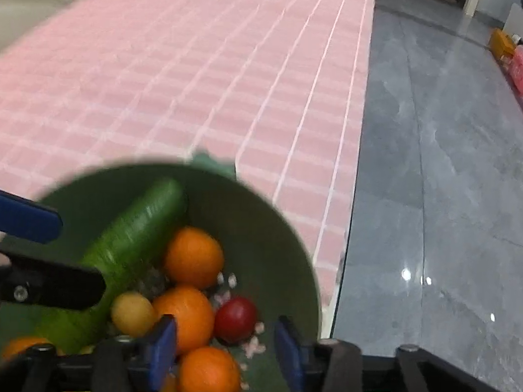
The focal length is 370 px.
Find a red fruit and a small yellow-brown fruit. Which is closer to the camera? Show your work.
Red fruit: pixel (235, 318), depth ≈ 23.5 cm
Small yellow-brown fruit: pixel (132, 313), depth ≈ 20.3 cm
Comparison: 20.3 < 23.5
Closer: small yellow-brown fruit
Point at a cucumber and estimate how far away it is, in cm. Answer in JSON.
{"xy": [128, 248], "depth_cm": 21.3}
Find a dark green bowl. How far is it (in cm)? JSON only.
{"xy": [272, 228], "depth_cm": 22.2}
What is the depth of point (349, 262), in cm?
78.4
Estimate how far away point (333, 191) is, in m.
0.33
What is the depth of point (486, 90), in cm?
127.8
